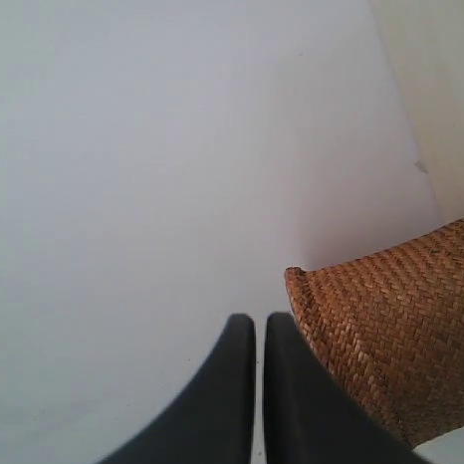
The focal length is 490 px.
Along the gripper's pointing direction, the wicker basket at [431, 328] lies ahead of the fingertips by 323 mm.
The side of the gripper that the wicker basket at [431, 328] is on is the right.
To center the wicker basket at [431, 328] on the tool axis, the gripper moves 178 mm right and 205 mm down.
